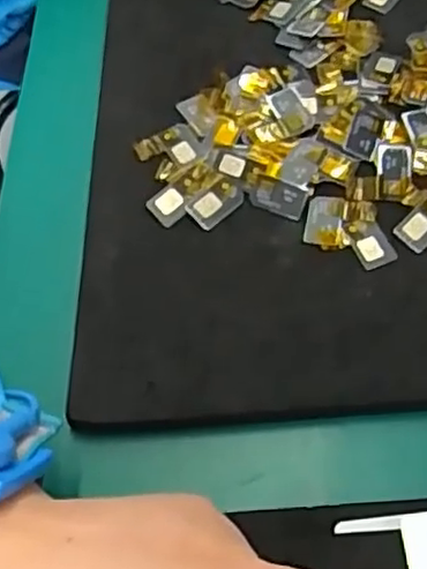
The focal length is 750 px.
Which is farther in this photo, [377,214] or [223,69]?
[223,69]

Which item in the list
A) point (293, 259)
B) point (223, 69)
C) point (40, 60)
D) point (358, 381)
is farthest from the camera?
point (40, 60)

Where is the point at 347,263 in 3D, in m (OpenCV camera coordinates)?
(0.058, -0.009, 0.318)

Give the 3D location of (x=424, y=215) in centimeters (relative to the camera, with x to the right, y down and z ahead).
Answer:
(9.2, -3.0, 32.1)

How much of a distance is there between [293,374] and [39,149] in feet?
1.308

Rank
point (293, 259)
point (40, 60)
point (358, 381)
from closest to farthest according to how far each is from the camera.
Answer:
point (358, 381), point (293, 259), point (40, 60)

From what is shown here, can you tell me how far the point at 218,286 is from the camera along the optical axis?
31.5 centimetres

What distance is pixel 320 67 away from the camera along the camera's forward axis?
1.210 feet

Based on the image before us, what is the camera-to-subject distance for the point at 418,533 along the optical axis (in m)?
0.244

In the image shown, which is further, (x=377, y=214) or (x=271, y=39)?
(x=271, y=39)

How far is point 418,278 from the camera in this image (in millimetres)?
311

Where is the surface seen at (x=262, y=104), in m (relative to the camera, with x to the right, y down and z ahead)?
(0.024, -0.086, 0.356)

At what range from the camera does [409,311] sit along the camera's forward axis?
0.986 feet

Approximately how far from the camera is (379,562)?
0.804 feet

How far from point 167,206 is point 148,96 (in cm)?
6.7

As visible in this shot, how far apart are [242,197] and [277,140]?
3.3 cm

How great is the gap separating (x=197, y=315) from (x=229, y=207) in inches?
2.25

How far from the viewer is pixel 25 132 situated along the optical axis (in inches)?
24.32

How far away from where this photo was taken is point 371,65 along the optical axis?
1.214 feet

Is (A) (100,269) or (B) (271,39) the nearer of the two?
(A) (100,269)

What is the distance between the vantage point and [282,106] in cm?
35.0

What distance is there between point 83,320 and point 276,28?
187mm

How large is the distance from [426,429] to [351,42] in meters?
0.201
